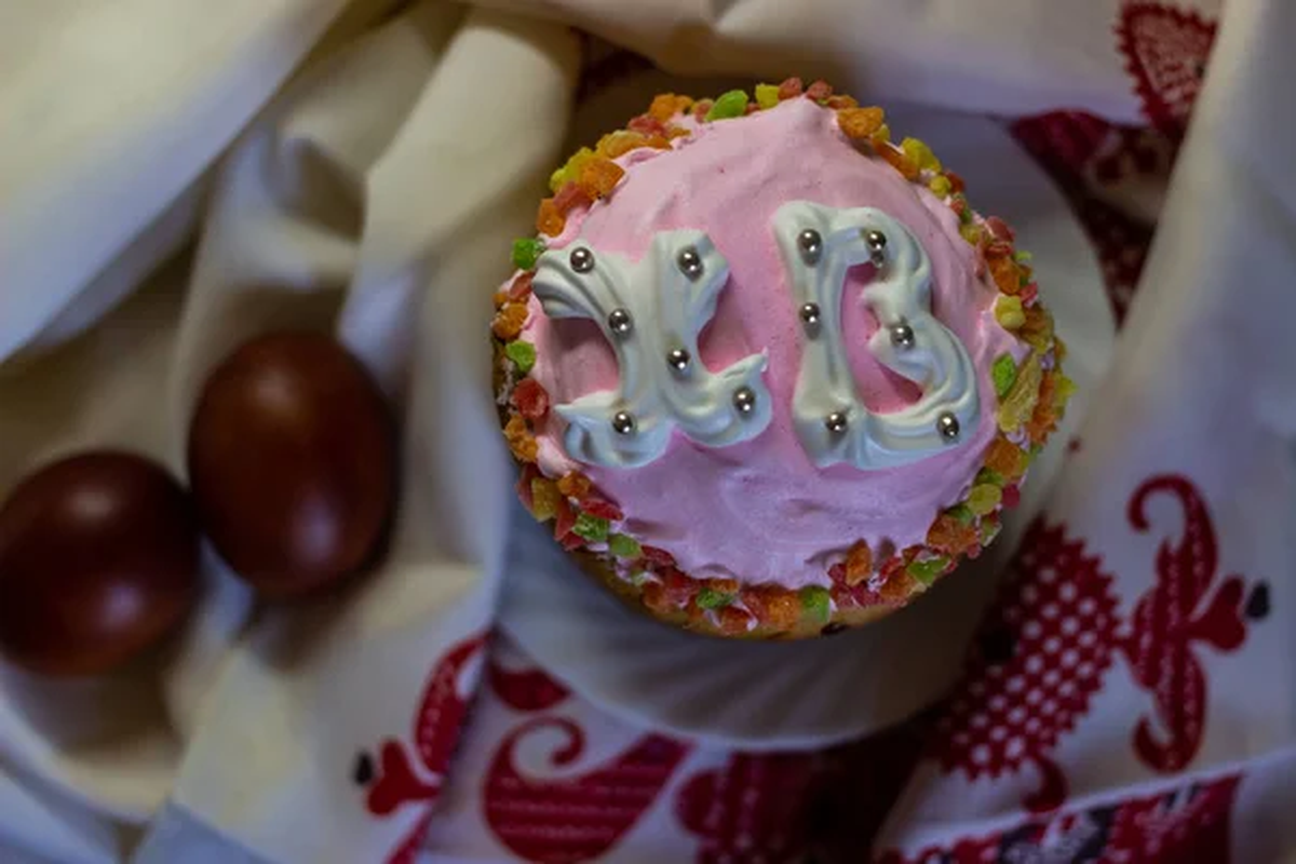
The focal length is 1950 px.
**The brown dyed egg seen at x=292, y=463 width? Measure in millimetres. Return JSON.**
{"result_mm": 45}

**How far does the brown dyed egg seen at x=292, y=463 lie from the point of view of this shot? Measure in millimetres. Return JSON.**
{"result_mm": 417}

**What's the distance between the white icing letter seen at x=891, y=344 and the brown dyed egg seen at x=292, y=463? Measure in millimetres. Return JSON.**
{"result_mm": 137}

